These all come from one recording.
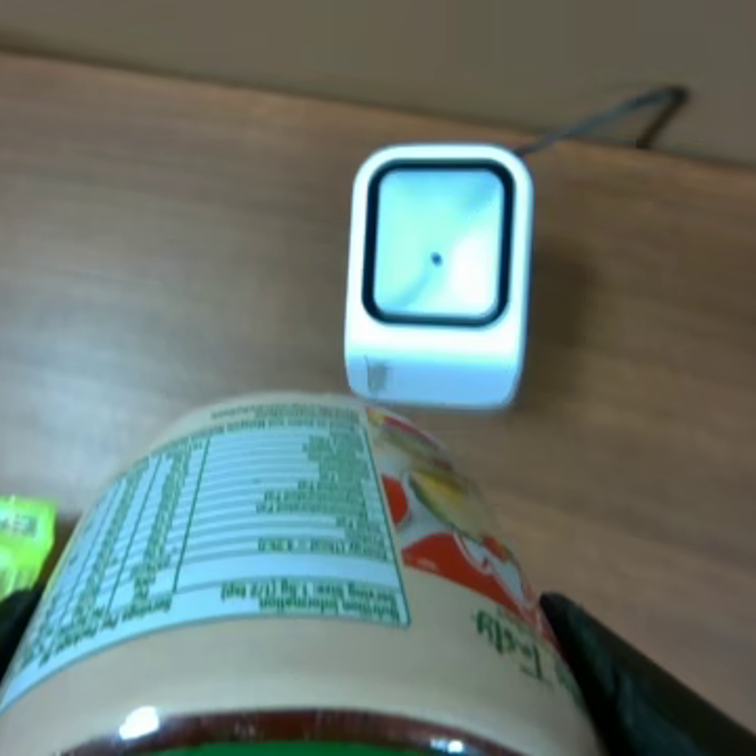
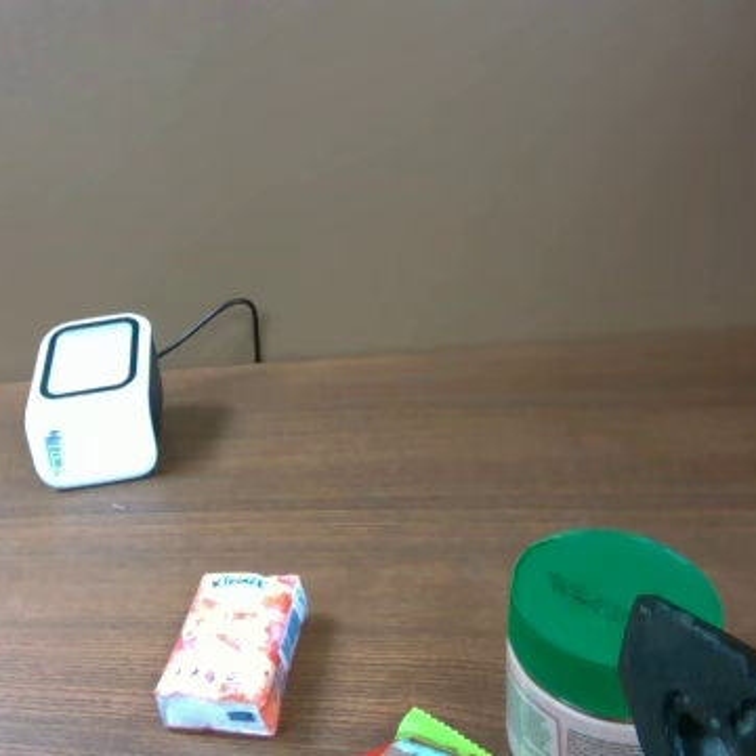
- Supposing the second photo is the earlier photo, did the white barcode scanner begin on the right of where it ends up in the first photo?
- no
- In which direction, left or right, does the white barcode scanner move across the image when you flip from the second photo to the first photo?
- right
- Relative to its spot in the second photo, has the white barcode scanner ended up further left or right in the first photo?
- right
